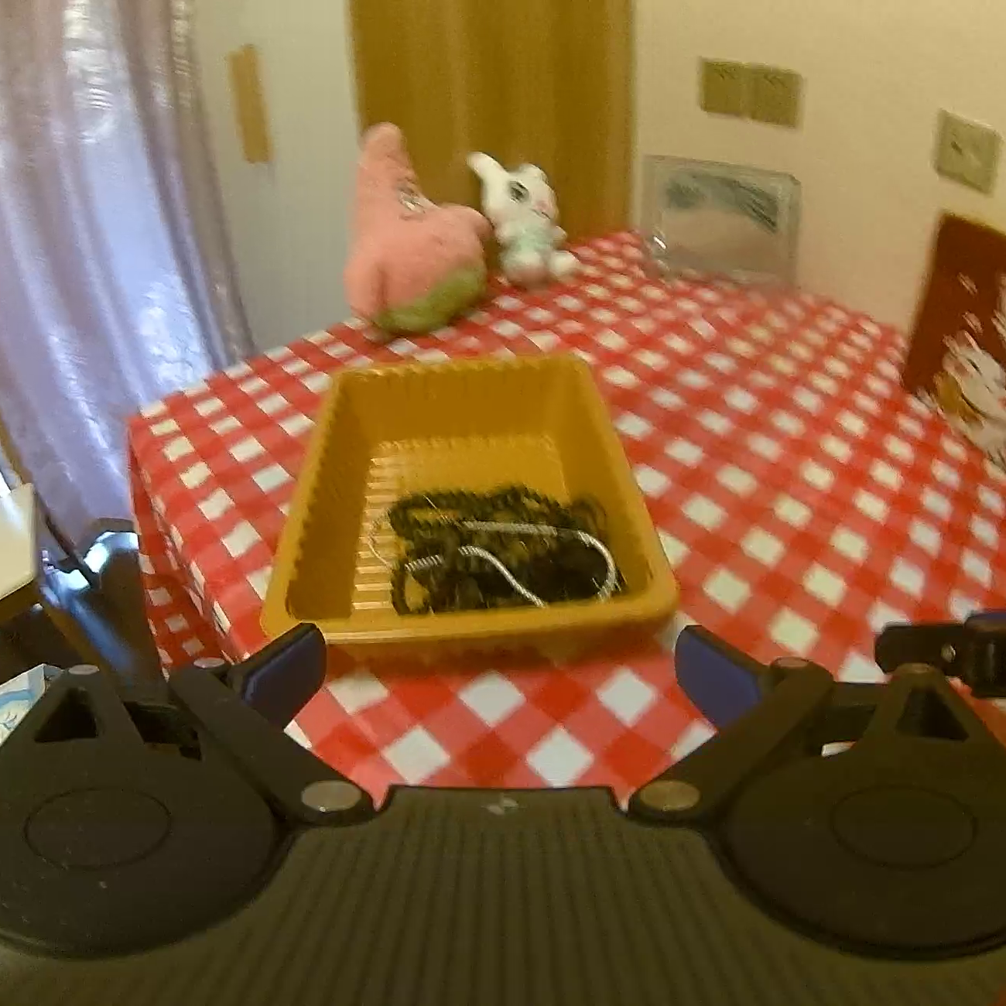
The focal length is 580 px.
Input: I need the width of the yellow plastic tray. I need it in cm. Round it. Format: JSON
Output: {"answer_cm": 21}
Input: In the actual world, the white rabbit plush near x=518, y=200 is how far from the yellow plastic tray near x=467, y=424 (cm)? Round it. Format: JSON
Output: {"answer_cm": 37}
Input: Is it the yellow plastic tray or the white rabbit plush that's closer to the camera? Format: JSON
Output: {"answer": "yellow plastic tray"}
